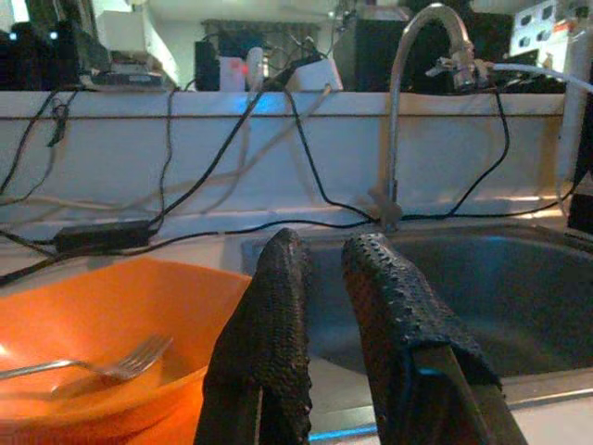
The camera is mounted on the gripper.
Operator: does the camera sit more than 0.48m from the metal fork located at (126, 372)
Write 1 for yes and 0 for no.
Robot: 0
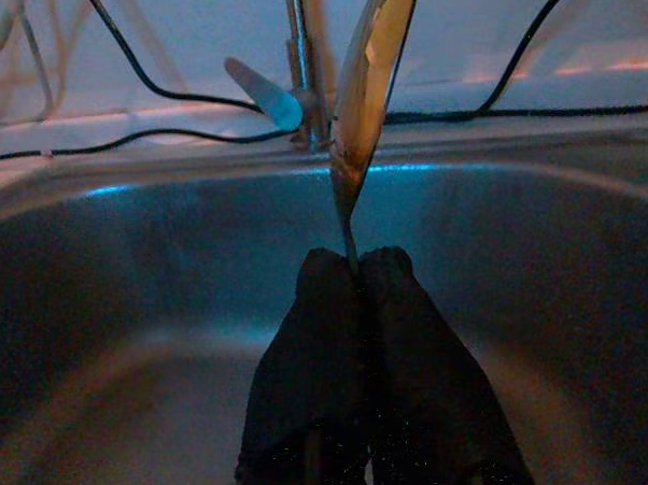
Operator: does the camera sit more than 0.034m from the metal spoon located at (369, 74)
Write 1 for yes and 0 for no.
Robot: 1
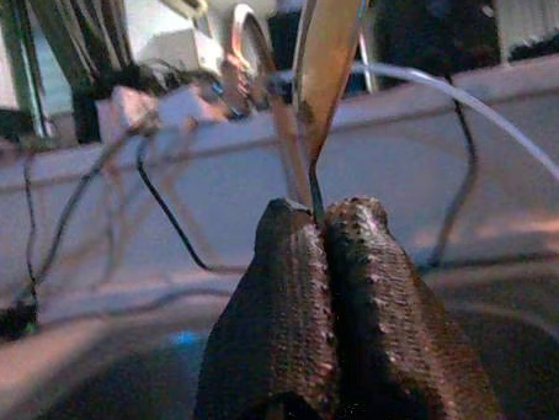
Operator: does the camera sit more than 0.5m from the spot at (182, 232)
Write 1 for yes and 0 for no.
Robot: 1
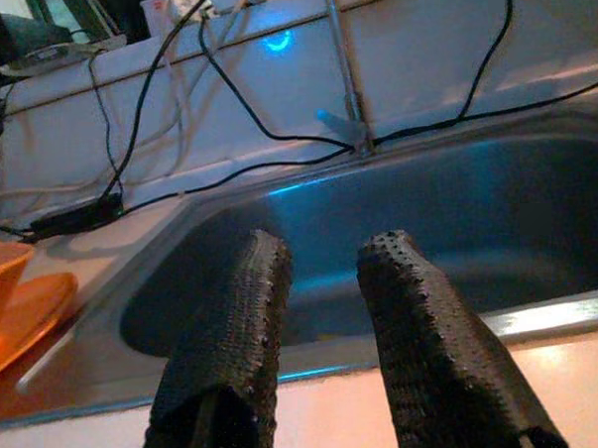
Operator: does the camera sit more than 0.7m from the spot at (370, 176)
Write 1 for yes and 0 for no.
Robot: 0
